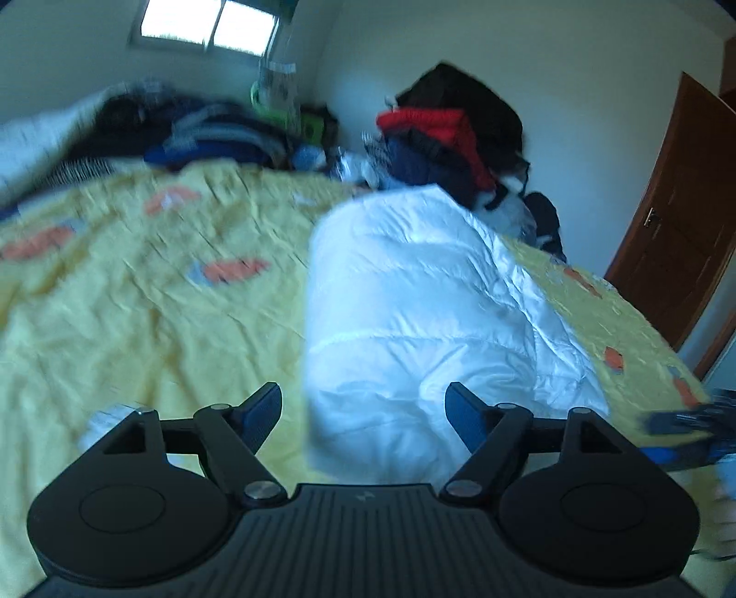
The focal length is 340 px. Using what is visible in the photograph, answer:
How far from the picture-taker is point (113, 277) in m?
0.254

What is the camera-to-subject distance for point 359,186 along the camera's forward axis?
0.836 metres

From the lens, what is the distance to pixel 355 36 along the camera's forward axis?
2111mm

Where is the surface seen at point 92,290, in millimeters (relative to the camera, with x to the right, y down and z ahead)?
(-241, -14, 234)

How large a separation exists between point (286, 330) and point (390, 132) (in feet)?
5.598

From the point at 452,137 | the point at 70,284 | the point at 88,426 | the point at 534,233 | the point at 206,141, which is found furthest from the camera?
the point at 534,233

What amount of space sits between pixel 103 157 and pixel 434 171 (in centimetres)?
136.1

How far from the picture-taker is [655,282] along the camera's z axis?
1.687 m

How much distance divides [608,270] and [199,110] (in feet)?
7.694

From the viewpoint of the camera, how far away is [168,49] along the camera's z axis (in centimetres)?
126.6

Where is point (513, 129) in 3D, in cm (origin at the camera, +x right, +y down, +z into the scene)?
(84.4, -100.2, 163.6)

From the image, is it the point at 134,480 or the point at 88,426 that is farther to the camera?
the point at 88,426

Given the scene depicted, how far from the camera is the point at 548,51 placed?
154.0cm

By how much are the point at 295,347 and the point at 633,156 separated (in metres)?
2.377

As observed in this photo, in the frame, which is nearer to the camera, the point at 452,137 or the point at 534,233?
the point at 452,137

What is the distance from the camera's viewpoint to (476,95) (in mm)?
1517

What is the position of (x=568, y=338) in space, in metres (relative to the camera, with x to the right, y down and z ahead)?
(0.190, 0.031, 0.280)

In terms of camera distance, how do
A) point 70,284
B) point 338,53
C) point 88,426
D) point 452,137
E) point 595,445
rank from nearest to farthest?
1. point 595,445
2. point 88,426
3. point 70,284
4. point 452,137
5. point 338,53

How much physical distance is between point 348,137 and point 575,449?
2729mm

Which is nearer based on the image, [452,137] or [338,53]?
[452,137]

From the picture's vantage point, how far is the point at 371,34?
2.047 meters

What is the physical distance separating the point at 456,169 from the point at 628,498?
1.676 meters

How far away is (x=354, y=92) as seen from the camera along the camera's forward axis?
228.4 centimetres
